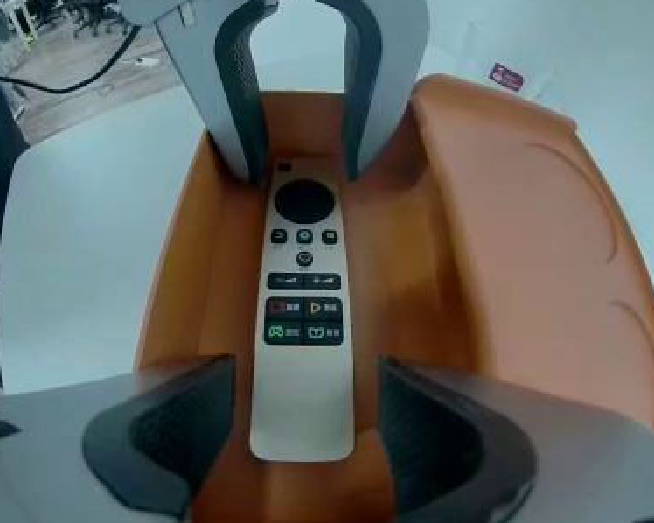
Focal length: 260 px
Identify whichever of the spot at [527, 188] and the spot at [121, 172] lies farther from the camera.
the spot at [121, 172]
How far does the slim silver remote control at pixel [303, 305] lie from the point of view of this shot?
11.7 centimeters
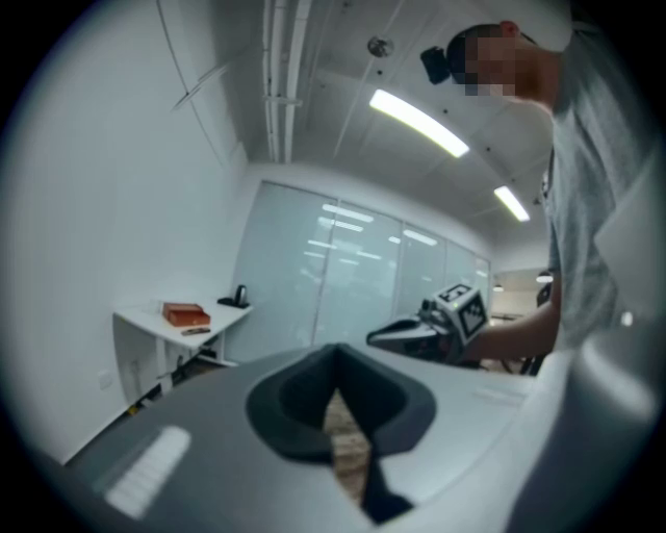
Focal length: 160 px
Identify whichever of the spot at [449, 242] and the spot at [310, 289] lies farther from the camera.
the spot at [449, 242]
How far does the spot at [335, 339] lie from the point of view of this shot?
193.1 centimeters
